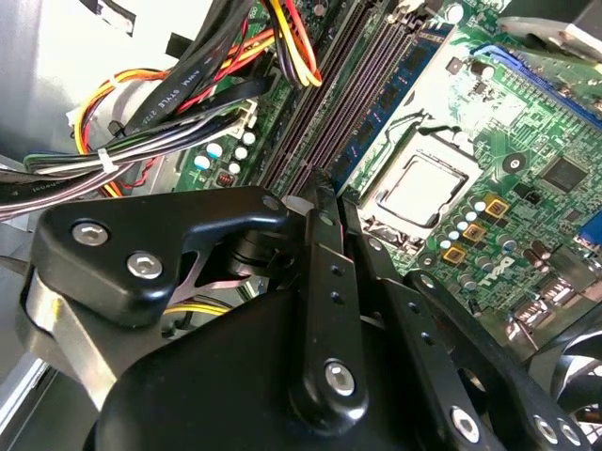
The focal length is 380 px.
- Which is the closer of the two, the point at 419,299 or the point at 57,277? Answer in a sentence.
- The nearer one is the point at 57,277.
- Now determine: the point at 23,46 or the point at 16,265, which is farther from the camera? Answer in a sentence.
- The point at 23,46 is the more distant one.
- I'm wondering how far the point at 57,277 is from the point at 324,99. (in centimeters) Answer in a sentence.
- I'd say 14.0 cm.
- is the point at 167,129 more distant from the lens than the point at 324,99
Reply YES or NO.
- NO
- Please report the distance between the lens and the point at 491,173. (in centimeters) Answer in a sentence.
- The point at 491,173 sits about 20.1 cm away.
